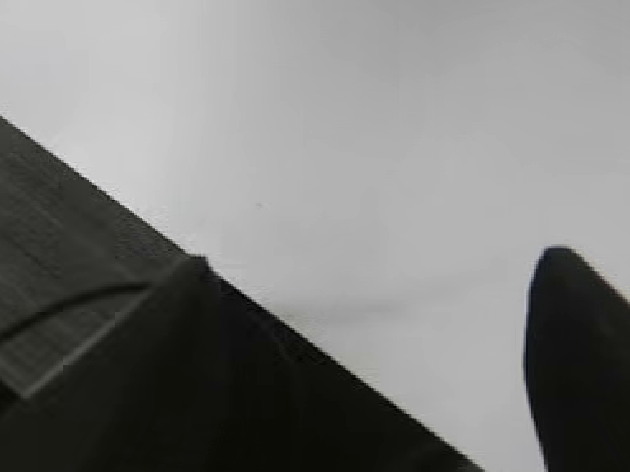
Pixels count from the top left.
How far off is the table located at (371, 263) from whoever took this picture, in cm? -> 27.3
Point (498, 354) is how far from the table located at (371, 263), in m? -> 0.051
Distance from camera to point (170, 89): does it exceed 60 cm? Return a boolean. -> False
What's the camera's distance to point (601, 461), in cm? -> 9.0
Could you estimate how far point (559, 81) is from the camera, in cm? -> 23.5
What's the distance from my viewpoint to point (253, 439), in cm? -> 30.5
